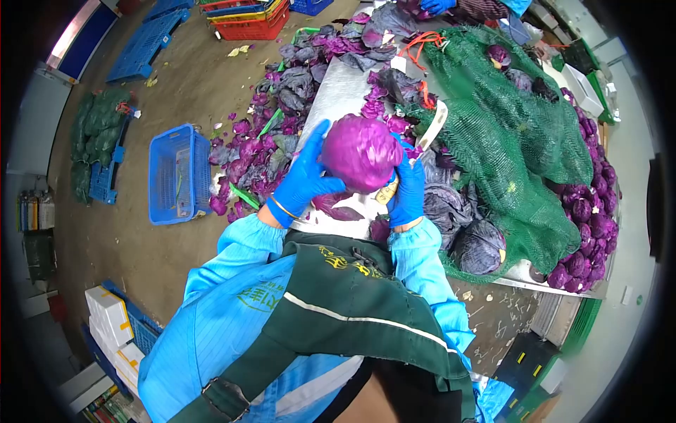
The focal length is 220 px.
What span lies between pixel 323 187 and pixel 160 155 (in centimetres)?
140.0

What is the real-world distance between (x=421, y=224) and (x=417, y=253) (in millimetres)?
48

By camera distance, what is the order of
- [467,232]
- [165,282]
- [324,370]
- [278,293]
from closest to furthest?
[324,370] < [278,293] < [467,232] < [165,282]

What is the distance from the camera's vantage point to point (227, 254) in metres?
0.326

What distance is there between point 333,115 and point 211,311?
54.6 cm

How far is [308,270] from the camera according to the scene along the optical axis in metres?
0.243

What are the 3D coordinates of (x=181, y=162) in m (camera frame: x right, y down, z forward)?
(-1.163, -0.347, 1.309)

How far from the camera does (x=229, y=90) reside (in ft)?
4.239

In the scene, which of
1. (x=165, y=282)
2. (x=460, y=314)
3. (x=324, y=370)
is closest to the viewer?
(x=324, y=370)

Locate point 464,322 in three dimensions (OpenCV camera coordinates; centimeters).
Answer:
(22.2, 19.5, 28.3)

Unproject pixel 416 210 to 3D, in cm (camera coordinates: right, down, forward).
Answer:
(13.0, 0.3, 32.8)

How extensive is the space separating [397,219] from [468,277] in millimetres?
329

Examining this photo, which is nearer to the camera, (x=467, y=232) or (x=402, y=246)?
(x=402, y=246)

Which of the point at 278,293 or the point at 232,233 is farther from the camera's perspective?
the point at 232,233

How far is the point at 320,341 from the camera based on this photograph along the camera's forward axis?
154 mm

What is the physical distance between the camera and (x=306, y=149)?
330mm

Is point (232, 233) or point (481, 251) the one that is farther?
point (481, 251)

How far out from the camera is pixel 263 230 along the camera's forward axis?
31.7 centimetres

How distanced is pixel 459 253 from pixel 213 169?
4.963 ft

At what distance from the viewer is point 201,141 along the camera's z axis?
117.0 cm

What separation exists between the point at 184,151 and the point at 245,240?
4.986 feet

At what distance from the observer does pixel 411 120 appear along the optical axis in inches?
21.22

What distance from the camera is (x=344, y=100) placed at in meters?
0.560
